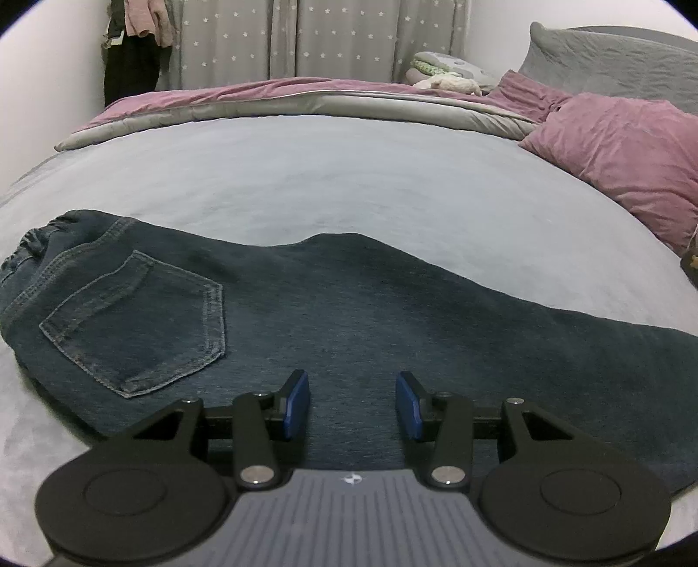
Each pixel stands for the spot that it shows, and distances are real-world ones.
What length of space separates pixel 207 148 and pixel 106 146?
47.4 centimetres

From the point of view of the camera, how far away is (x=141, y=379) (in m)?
0.147

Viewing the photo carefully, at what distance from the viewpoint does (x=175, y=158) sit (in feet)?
1.666

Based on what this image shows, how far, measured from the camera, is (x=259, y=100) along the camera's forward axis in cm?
81.3

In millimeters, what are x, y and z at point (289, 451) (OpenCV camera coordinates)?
(-29, 69, 138)

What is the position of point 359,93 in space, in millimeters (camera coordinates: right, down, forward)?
(23, -625, 837)

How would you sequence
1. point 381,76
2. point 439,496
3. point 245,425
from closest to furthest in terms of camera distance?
1. point 439,496
2. point 245,425
3. point 381,76

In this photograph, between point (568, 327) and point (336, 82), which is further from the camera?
point (336, 82)

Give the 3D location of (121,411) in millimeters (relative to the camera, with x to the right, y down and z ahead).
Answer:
(-116, 56, 128)

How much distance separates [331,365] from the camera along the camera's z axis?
0.183m

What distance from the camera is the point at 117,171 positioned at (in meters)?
0.472

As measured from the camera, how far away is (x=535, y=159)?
74.1 cm

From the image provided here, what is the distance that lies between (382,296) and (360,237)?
5.7 cm

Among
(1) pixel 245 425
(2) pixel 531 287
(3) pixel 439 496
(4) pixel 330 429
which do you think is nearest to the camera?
(3) pixel 439 496

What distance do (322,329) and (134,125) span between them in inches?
42.40

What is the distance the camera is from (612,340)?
0.193 m

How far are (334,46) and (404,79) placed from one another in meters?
0.576

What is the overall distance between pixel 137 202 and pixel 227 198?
0.138 m

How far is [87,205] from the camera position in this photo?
35.7cm

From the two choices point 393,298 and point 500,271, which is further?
point 500,271

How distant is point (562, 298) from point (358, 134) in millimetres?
581

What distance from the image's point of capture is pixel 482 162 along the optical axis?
593 mm
